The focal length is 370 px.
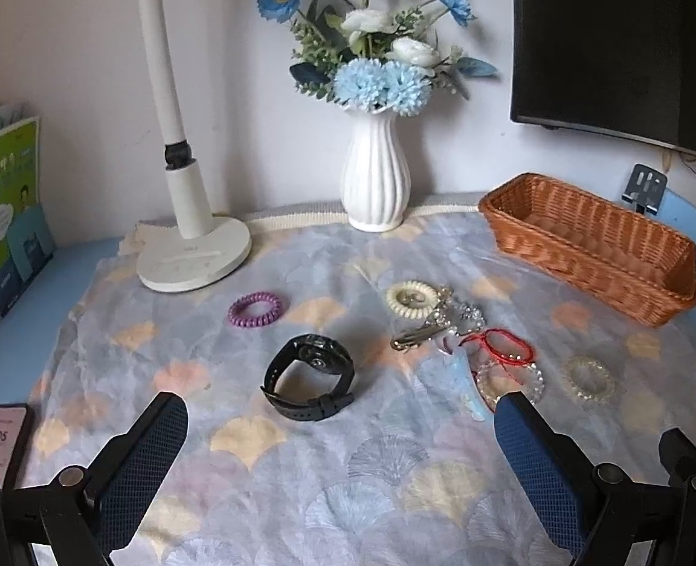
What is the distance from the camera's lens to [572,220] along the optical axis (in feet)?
1.572

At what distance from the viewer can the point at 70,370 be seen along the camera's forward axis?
11.96 inches

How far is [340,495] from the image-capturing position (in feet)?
0.720

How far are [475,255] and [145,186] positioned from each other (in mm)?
498

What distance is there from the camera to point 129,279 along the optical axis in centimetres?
43.3

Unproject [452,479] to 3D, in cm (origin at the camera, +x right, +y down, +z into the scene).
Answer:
(7.2, 13.4, 22.3)

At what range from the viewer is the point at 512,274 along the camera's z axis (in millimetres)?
410

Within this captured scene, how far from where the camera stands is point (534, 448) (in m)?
0.079

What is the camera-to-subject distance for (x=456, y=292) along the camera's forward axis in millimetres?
388

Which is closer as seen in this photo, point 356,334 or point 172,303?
point 356,334

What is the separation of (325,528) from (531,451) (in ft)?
0.575

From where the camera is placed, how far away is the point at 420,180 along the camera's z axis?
1.856 feet

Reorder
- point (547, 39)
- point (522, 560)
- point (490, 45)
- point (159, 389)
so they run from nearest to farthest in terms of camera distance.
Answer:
point (522, 560), point (159, 389), point (547, 39), point (490, 45)

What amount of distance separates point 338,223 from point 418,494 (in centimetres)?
37.3

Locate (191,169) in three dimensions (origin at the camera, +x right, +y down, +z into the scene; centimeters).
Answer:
(-19.7, -14.4, 42.7)

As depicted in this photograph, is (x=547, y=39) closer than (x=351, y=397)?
No

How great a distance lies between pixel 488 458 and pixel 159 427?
0.228 m
